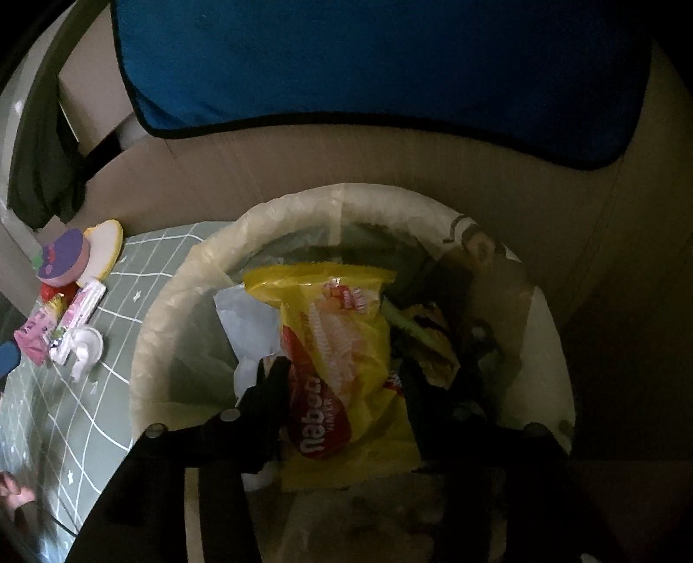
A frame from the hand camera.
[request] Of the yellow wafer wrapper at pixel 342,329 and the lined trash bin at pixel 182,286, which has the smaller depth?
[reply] The yellow wafer wrapper.
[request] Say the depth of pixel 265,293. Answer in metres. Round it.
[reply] 0.12 metres.
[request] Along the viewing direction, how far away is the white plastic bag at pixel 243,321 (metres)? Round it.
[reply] 0.14 metres.
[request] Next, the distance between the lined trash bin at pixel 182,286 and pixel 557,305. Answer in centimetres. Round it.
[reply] 34 centimetres.
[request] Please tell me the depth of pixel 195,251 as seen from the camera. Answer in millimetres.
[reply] 157 millimetres.
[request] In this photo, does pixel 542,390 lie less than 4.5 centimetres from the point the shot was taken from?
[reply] No.
